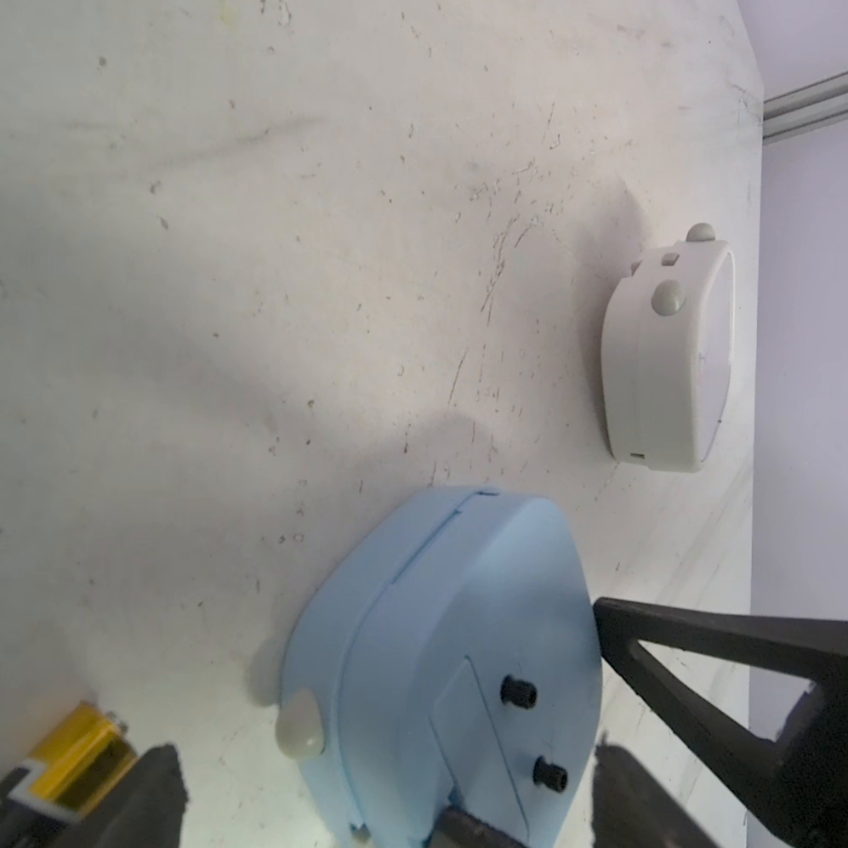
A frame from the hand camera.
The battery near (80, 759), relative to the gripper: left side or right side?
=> Left.
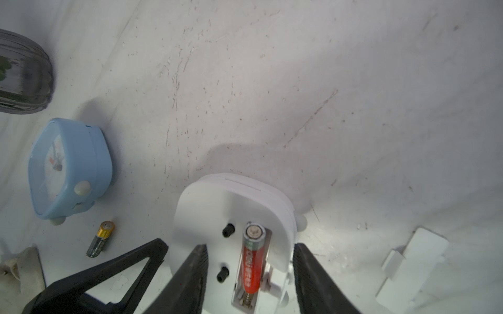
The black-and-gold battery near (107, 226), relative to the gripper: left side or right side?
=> Left.
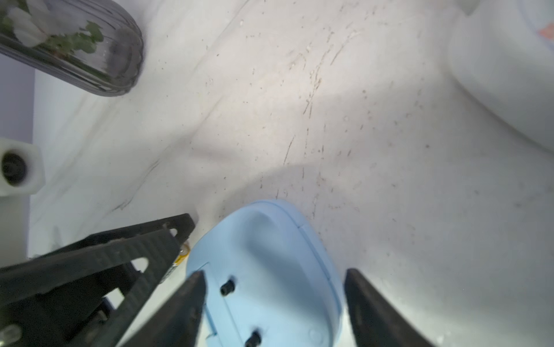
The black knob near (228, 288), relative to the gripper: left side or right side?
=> Left.
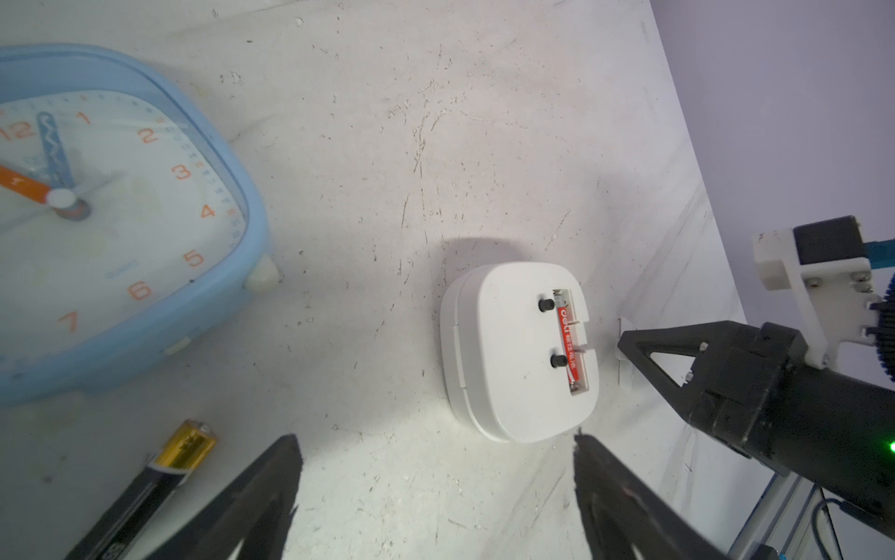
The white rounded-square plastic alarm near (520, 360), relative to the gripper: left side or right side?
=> Right.
